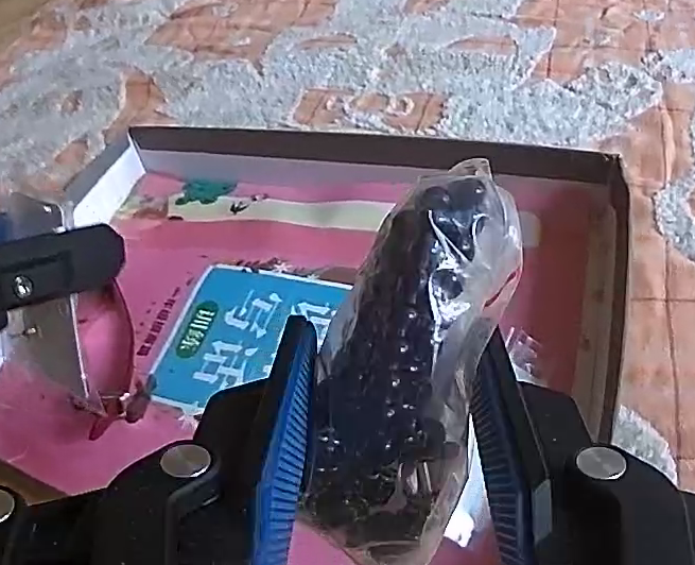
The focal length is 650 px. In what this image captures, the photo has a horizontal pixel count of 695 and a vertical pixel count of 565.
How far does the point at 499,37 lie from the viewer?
1.518ft

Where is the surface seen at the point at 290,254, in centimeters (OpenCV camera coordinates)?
(-3.0, -1.4, 34.1)

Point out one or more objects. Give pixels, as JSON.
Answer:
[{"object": "box", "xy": [609, 286]}]

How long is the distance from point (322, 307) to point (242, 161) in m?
0.124

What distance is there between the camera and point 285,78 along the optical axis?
46.9 cm

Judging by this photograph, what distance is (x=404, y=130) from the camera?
0.399 m

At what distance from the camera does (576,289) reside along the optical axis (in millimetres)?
292

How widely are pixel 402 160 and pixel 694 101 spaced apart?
0.203 metres

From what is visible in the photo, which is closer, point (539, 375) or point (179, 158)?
point (539, 375)

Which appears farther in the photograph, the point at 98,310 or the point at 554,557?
the point at 98,310

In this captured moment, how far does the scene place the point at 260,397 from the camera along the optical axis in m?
0.099

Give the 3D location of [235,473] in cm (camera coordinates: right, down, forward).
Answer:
(-1.5, 2.6, 8.5)

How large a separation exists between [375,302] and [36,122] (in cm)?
49.7

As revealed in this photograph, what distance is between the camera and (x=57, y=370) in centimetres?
19.9

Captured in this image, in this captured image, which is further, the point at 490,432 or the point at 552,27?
the point at 552,27

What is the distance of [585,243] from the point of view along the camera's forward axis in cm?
30.8

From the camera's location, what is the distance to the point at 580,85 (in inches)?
15.84

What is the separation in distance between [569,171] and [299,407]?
9.74 inches
